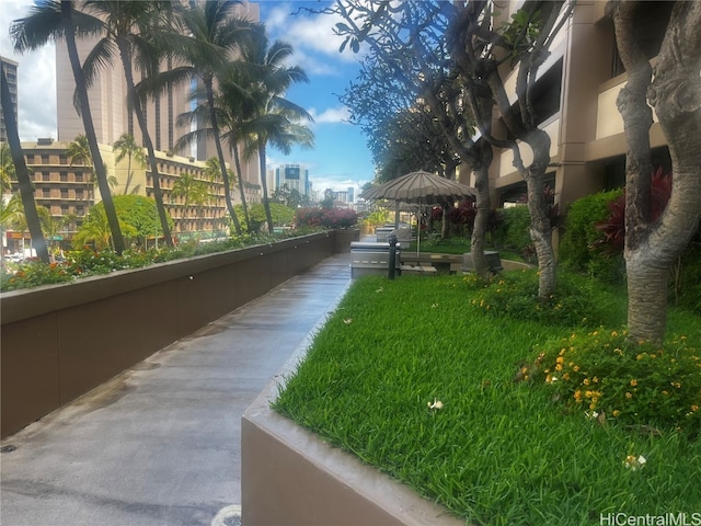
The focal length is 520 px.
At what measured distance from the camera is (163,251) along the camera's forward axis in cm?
790

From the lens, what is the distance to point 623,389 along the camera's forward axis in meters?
2.96

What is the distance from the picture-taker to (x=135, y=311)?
6.16m

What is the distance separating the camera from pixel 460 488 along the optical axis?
83.7 inches

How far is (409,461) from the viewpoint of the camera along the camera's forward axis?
7.80 ft

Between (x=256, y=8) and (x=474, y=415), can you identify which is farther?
(x=256, y=8)

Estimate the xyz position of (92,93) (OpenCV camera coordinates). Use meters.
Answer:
(-26.95, -17.68, 54.16)

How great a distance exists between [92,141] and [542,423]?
10.9 meters

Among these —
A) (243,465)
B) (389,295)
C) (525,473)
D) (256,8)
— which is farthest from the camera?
(256,8)

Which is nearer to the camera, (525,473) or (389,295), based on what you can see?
(525,473)

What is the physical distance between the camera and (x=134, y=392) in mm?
5164

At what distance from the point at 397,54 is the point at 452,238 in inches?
579

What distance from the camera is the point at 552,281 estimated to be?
19.7ft

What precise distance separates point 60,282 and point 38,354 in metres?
0.84

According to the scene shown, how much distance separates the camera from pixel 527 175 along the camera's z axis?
20.9 ft

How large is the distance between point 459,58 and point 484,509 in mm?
6102

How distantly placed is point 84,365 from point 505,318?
14.2 ft

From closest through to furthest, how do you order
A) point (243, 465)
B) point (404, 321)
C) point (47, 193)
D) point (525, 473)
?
point (525, 473)
point (243, 465)
point (404, 321)
point (47, 193)

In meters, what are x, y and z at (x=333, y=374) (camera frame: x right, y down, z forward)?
(-0.12, 0.77, 3.59)

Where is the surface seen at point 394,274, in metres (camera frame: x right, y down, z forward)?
(0.92, 0.24, 10.80)

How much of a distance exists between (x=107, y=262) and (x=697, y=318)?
6918mm

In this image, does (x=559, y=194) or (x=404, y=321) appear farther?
(x=559, y=194)

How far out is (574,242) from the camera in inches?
389
